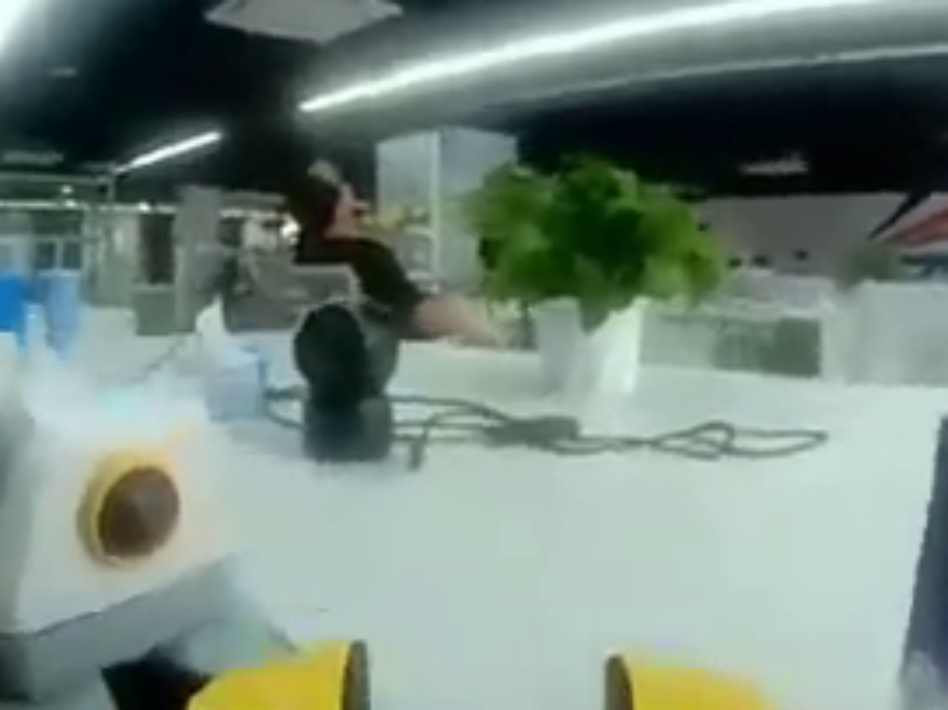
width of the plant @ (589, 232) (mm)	281
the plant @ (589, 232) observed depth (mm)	932
